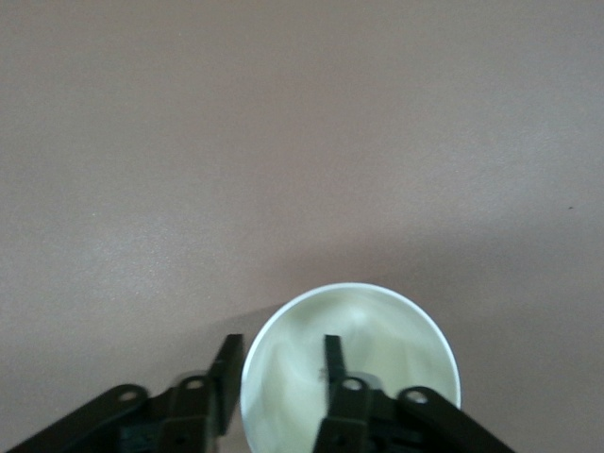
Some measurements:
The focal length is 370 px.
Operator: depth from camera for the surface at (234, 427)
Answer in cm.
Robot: 20.3cm.
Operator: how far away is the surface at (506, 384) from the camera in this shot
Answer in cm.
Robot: 21.1cm.
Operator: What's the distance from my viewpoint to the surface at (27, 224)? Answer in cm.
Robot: 20.7cm.
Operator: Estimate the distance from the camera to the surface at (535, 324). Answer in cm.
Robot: 21.4cm.
